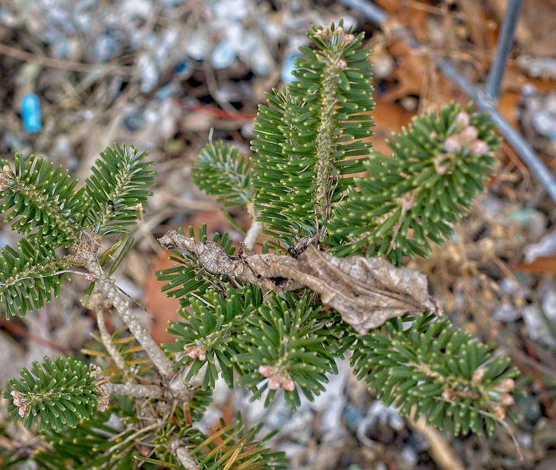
**Question:** Is the blue plastic piece near (31, 113) or the point at (287, 199) the nearer one?
**Answer:** The point at (287, 199)

**Question:** Distance of the point at (406, 281) from the lens? A rough figure will do. Spell it out.
**Answer:** Eight inches

**Question:** How far apart are the blue plastic piece near (31, 113) and the point at (406, 281) in real space, point to point? A rough figure will do. Spell it out.
**Answer:** Eleven inches

**Question:** What is the distance between the camera and the point at (159, 87)? A rough figure will do. Spell it out.
**Answer:** Sixteen inches

**Question:** Let me know the depth of the point at (112, 42). A rough figure will do. Spell it out.
**Answer:** Seventeen inches

**Question:** Kindly provide the distance between the point at (287, 199) and the point at (112, 42). A rough figure will do. Spell it out.
**Answer:** Ten inches

